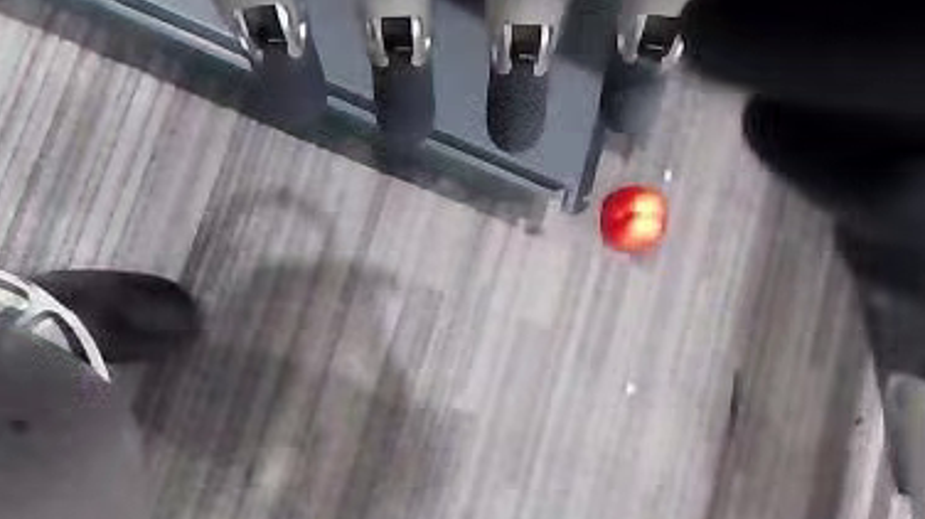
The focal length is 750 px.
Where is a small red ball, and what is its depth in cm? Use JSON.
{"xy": [631, 210], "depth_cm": 65.4}
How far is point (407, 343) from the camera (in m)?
0.634
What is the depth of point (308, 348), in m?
0.607
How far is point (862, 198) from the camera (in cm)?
7.3
